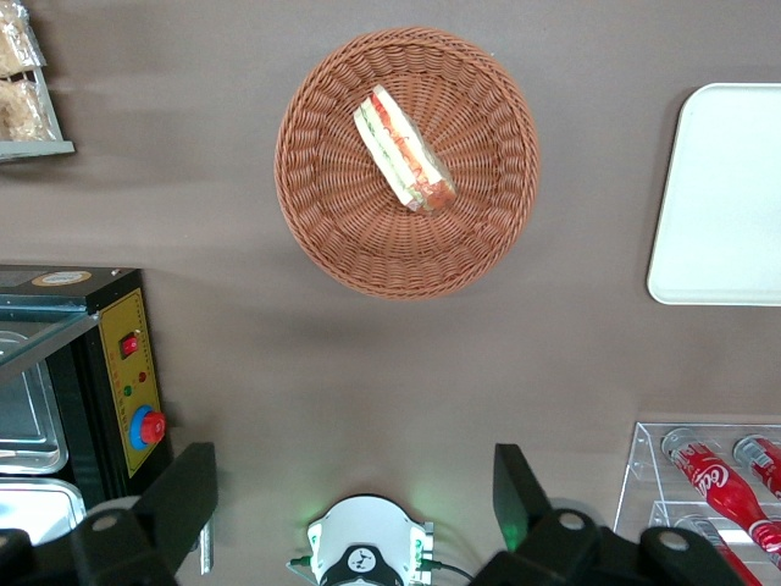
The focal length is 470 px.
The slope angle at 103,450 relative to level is 34 degrees.
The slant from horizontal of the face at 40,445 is 12 degrees.
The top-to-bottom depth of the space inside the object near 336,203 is 1.9 in.
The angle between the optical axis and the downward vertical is 19 degrees.
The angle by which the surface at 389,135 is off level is 45 degrees.
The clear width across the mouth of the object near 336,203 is 10.8 in.
